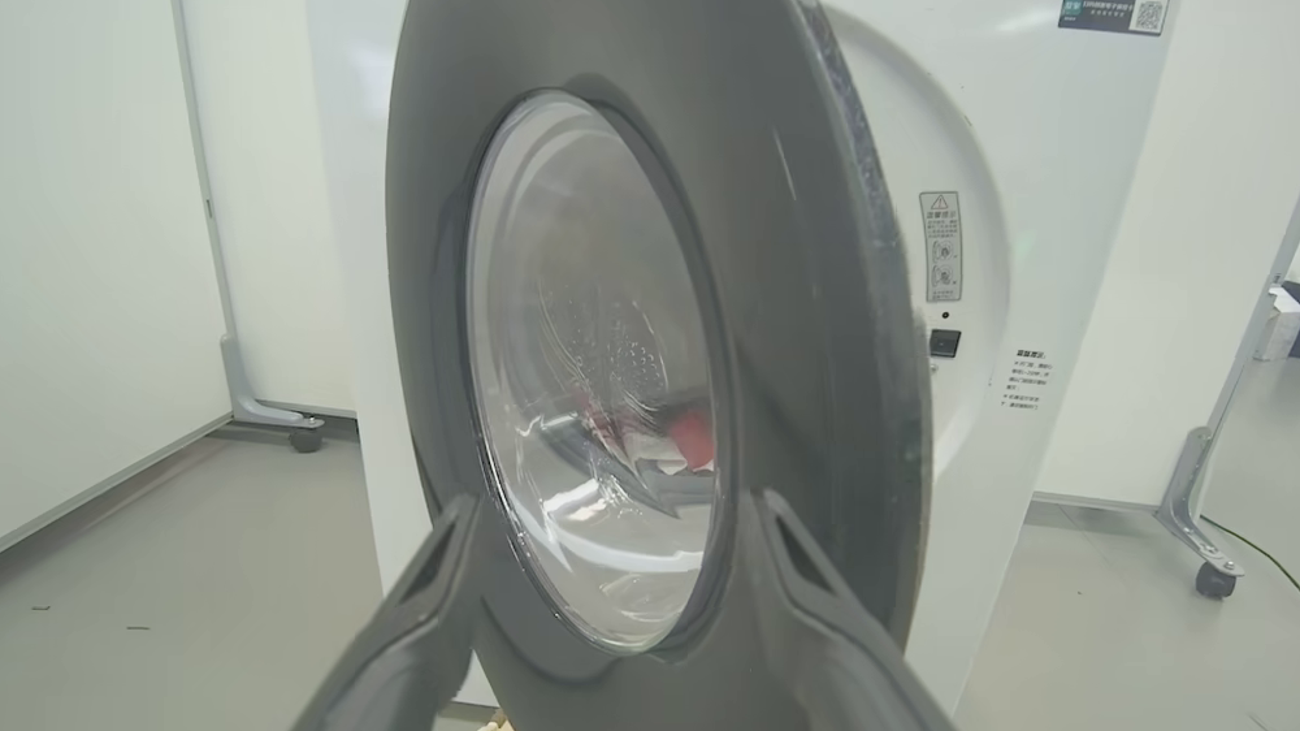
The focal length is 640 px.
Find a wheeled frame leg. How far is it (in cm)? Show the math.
Pixel: (1179, 509)
Edge pixels: (1179, 457), (1211, 597)
Apparent span = sqrt((1211 - 1179)^2 + (597 - 457)^2) = 144 px
Physical span ≈ 21.7 cm
Depth = focal length * physical span / apparent span = 640 * 21.7 / 144 = 96.4 cm
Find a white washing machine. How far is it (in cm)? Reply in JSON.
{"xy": [1005, 34], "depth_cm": 37.1}
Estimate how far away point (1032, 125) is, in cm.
38.3
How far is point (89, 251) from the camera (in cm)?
88.9
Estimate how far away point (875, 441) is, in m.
0.114
